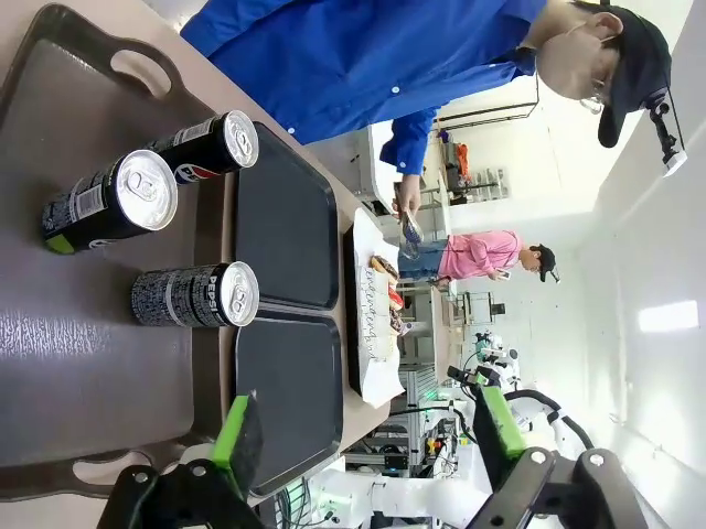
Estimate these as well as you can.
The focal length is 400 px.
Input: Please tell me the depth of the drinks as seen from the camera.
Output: The drinks sits about 29.1cm away.
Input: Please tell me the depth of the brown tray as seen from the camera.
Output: The brown tray sits about 26.7cm away.
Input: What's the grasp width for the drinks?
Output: Somewhere near 4.9cm.
